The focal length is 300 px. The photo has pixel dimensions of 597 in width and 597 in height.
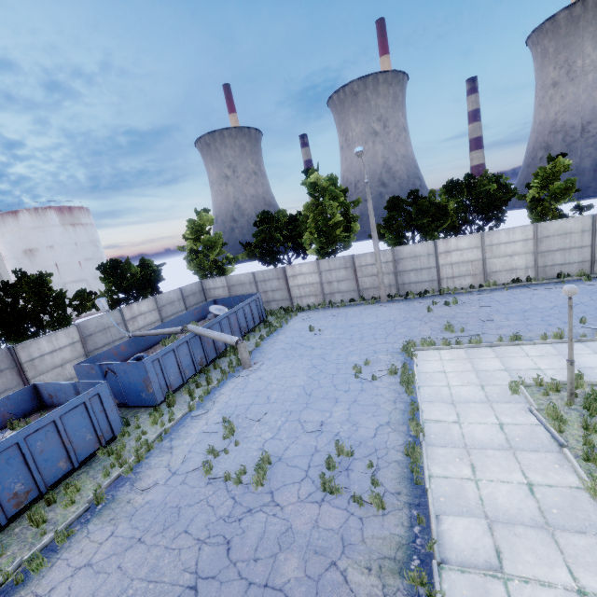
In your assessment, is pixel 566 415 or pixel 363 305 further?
pixel 363 305

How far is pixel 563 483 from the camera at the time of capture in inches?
248

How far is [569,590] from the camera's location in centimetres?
466

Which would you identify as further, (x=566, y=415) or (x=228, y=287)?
(x=228, y=287)

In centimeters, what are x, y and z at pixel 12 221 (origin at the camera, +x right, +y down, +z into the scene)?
(-4080, -1098, 4259)

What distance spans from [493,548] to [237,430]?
7.53m

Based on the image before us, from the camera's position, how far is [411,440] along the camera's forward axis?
8.32 m

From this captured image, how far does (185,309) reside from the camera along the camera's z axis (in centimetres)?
2550

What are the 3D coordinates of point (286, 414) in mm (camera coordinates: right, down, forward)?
(-420, 4179, 10742)

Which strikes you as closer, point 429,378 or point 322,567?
point 322,567

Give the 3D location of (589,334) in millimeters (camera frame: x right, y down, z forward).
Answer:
(11575, 1431, 11891)

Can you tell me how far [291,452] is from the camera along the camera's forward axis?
881 centimetres

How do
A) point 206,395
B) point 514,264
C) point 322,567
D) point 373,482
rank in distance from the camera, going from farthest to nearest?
point 514,264
point 206,395
point 373,482
point 322,567

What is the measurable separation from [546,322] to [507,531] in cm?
1143

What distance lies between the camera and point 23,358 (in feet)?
47.5

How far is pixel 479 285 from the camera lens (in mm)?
20516

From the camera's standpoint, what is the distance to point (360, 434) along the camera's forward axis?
8.99 metres

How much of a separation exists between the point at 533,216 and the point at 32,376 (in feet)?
109

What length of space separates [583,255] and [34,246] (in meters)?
61.8

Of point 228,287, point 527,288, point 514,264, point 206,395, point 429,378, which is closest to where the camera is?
point 429,378

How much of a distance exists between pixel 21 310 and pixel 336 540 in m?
18.5

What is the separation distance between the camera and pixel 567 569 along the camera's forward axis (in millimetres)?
4906

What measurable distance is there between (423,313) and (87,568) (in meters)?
17.4
